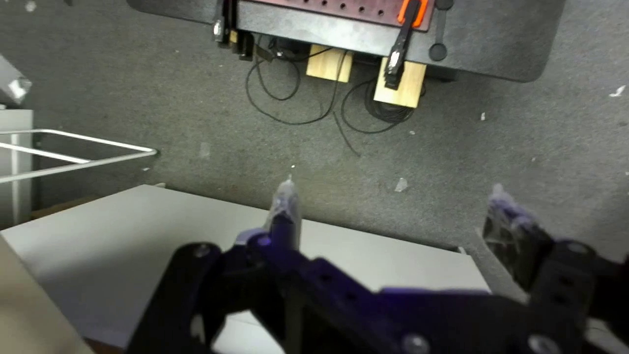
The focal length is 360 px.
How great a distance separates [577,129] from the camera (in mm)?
1375

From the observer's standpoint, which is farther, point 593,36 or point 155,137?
point 155,137

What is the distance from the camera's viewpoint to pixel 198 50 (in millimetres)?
1569

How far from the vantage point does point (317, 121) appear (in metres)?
1.538

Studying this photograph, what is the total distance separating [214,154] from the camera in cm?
163.6

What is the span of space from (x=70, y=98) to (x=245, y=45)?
1.525 meters

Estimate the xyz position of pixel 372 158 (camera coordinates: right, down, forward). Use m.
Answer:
(0.232, -0.085, 1.528)

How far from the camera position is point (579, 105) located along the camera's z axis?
1359 millimetres

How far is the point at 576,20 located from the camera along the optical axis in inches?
51.63

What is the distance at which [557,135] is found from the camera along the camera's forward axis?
139.1 cm

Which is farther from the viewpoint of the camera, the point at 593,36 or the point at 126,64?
the point at 126,64

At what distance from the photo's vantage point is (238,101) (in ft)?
5.172

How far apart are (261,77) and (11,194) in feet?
4.273

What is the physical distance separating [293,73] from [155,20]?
0.661m

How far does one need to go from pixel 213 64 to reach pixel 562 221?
1585mm

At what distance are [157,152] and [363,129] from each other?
0.961 metres

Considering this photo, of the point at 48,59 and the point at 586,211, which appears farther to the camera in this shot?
the point at 48,59

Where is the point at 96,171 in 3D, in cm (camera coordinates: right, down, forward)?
(-108.5, -3.1, 176.8)

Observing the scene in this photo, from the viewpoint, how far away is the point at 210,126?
1615 millimetres

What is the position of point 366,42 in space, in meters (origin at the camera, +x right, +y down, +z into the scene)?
(0.076, -0.211, 0.562)

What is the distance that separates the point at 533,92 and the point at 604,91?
24.0 cm
